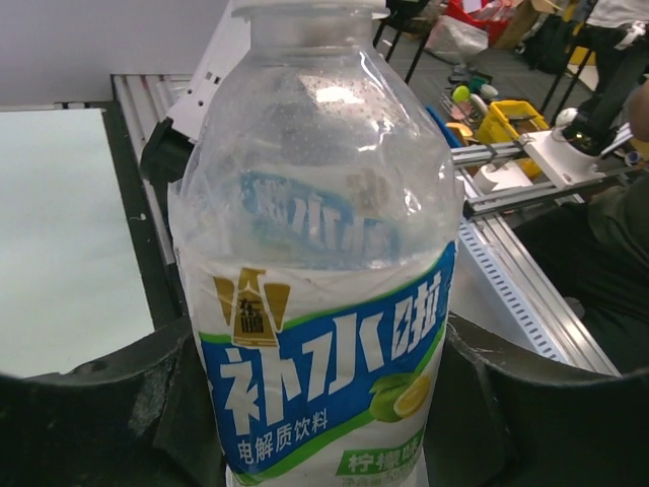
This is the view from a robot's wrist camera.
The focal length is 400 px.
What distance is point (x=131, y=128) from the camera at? 61 centimetres
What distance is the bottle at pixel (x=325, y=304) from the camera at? 8 centimetres
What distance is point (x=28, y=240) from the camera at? 47 centimetres
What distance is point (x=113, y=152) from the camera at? 58 centimetres
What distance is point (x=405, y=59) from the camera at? 242 centimetres
